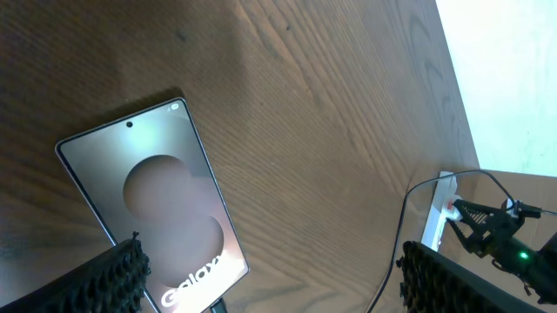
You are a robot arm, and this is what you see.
**Question:** What's the spacing between the jaw tips and the phone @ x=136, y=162?
A: 12.0 centimetres
B: 5.6 centimetres
**Answer:** A

